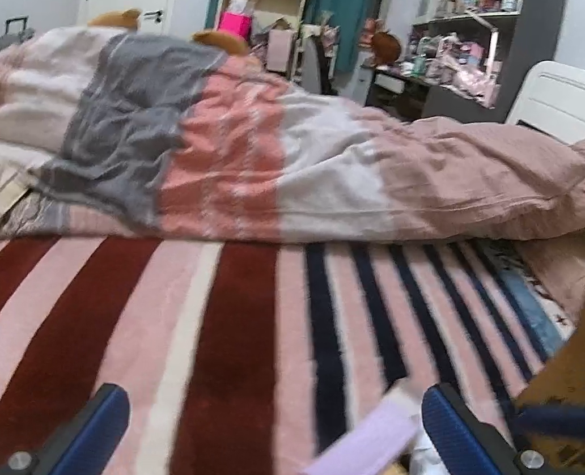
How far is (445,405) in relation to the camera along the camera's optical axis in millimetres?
89

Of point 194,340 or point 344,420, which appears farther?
point 194,340

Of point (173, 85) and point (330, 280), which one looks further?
point (173, 85)

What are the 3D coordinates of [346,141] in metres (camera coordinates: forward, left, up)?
(0.499, -0.079, 0.143)

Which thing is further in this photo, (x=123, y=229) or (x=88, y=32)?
(x=88, y=32)

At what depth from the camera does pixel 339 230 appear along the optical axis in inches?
18.50

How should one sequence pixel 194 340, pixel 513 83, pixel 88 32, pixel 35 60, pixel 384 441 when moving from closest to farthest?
pixel 384 441 → pixel 194 340 → pixel 35 60 → pixel 88 32 → pixel 513 83

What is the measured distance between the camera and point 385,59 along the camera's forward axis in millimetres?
2060

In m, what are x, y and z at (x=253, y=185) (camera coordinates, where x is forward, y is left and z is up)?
(0.442, 0.049, 0.067)

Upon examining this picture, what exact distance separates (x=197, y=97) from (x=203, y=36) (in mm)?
202

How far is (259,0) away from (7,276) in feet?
8.87

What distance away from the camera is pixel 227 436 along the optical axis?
218 millimetres

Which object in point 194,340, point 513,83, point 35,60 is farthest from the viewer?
point 513,83

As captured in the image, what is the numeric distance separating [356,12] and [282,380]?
279.3 cm

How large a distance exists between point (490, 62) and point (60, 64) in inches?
71.92

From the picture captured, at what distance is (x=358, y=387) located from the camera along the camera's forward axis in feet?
0.94

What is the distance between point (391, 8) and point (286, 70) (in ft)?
3.66

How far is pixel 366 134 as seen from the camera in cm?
52.3

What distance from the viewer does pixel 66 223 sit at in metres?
0.37

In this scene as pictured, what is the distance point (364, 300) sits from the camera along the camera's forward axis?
0.40 meters

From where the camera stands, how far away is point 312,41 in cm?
172.0

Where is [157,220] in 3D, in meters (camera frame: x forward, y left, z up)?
(0.416, 0.169, 0.025)

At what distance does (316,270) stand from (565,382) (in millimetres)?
320
